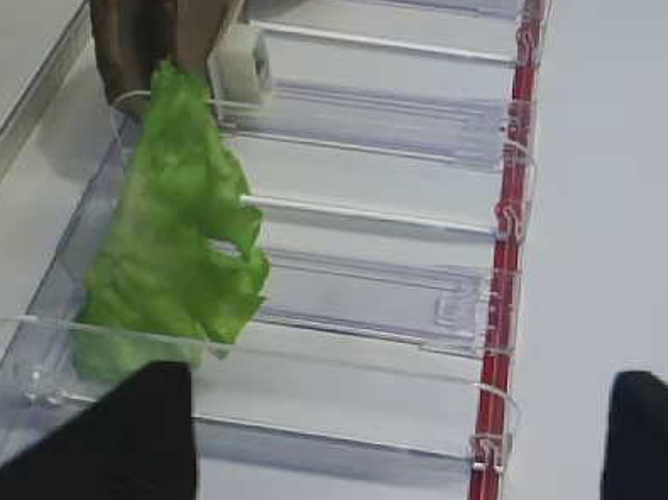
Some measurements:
Aim at the red strip image vertical direction - Down.
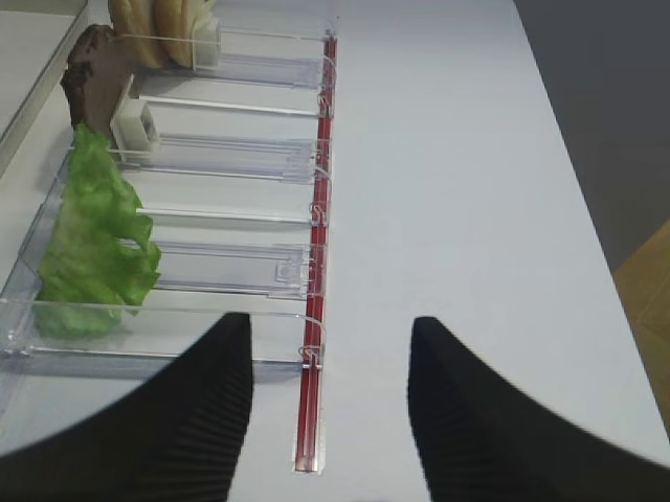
Aim at the red strip image vertical direction - Down.
